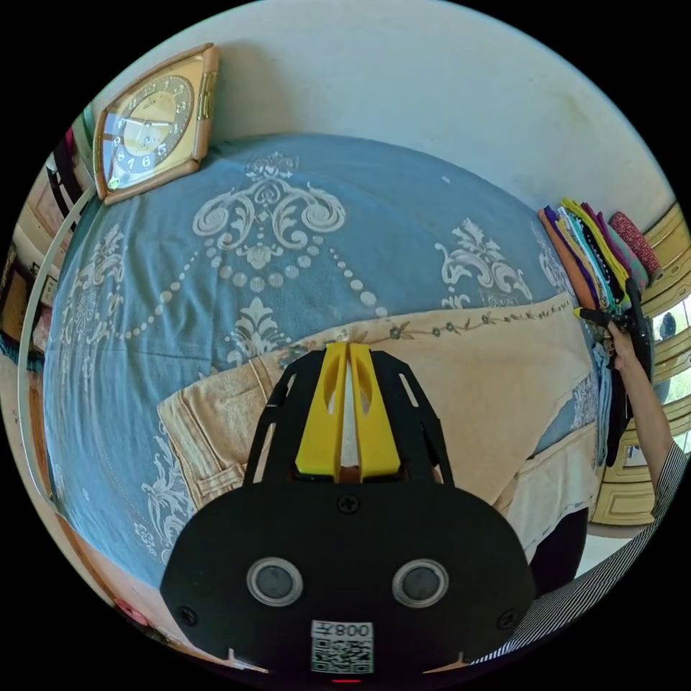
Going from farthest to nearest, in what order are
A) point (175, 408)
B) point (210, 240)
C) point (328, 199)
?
point (328, 199), point (210, 240), point (175, 408)

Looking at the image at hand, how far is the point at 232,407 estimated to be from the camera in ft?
0.691

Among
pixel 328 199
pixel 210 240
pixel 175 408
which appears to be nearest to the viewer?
pixel 175 408

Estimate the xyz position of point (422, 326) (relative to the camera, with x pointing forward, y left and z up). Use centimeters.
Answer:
(27.8, -10.5, 3.7)

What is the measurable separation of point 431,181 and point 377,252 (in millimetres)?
340

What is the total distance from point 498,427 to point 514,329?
0.649ft

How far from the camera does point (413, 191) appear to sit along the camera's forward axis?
0.371 meters

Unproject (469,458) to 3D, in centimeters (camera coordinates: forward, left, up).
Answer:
(24.2, -17.7, -15.5)

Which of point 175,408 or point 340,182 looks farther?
point 340,182

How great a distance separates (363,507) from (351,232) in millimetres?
365

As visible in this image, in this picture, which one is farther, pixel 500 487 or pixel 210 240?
pixel 210 240

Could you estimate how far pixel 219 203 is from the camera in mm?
286

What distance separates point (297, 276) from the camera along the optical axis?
28.2 centimetres

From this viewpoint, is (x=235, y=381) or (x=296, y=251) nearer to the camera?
(x=235, y=381)

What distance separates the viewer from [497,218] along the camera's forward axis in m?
0.427

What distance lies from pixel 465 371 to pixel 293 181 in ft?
1.591

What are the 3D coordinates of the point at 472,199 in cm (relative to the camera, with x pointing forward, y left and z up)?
(41.7, -35.6, 43.8)

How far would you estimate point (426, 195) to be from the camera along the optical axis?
1.232ft

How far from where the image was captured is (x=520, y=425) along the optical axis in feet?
0.888

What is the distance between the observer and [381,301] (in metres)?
0.295

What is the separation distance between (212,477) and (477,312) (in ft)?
1.536

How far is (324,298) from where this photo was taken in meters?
0.281

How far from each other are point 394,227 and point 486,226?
0.986 feet
